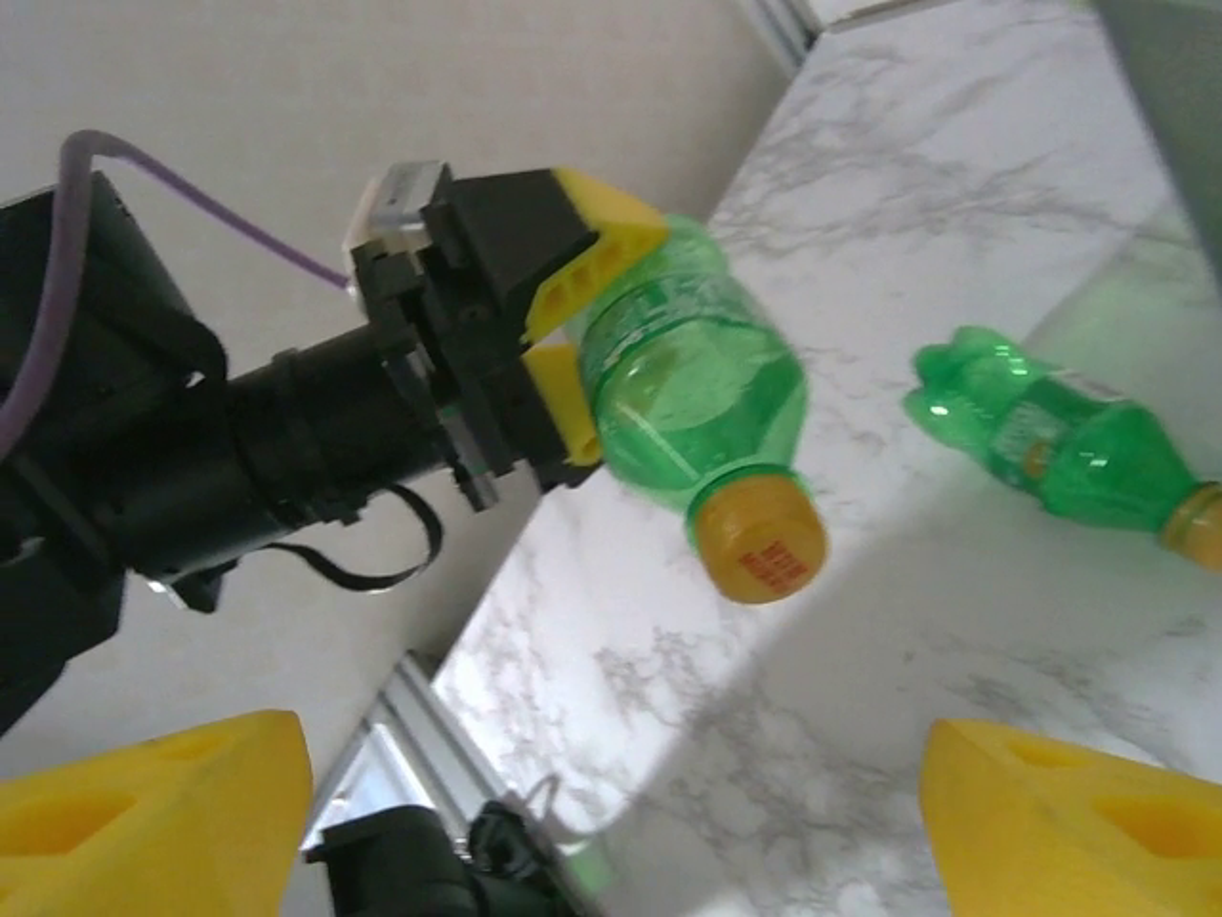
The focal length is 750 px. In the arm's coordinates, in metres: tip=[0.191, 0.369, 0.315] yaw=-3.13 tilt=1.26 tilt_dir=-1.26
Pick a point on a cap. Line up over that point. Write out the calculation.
Cap: at (760, 537)
Where the gripper would land: below the picture
Offset right in the picture: about -0.007 m
Offset up in the picture: about 0.065 m
Picture right, in the arm's axes = (cos(yaw), sin(yaw)) = (cos(-3.13), sin(-3.13)) = (-1.000, -0.012)
Picture up, in the arm's axes = (-sin(yaw), cos(yaw)) = (0.012, -1.000)
Move = offset right * picture right + offset up * picture up = -0.007 * (-1.000, -0.012) + 0.065 * (0.012, -1.000) = (0.008, -0.065) m
Goal = tip + move = (0.191, 0.369) + (0.008, -0.065) = (0.199, 0.304) m
Distance to move = sqrt(0.008^2 + (-0.065)^2) = 0.065 m
Lined up before moving (within 0.02 m)? 0.065 >= 0.02, so no
